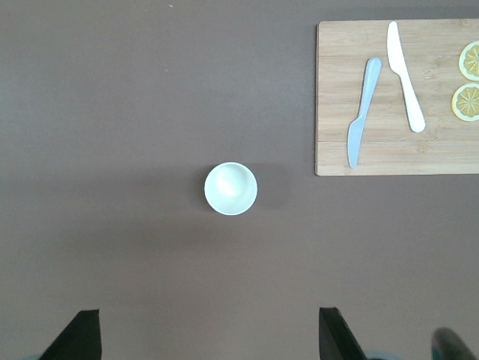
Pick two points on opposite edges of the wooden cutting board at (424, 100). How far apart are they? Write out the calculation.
True span ≈ 24.2 cm
Opposite edges: (424, 20), (425, 174)
Span in the image = √((425 - 424)² + (174 - 20)²) = 154 px
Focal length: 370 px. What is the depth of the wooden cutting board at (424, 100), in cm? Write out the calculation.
Distance from the camera = focal length · true span / span in the image = 370 · 24.2 / 154 = 58.1 cm
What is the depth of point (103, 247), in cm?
63.3
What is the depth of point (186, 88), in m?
0.60
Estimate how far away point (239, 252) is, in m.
0.64
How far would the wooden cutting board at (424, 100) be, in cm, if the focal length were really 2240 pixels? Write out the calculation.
Distance from the camera = focal length · true span / span in the image = 2240 · 24.2 / 154 = 352.0 cm
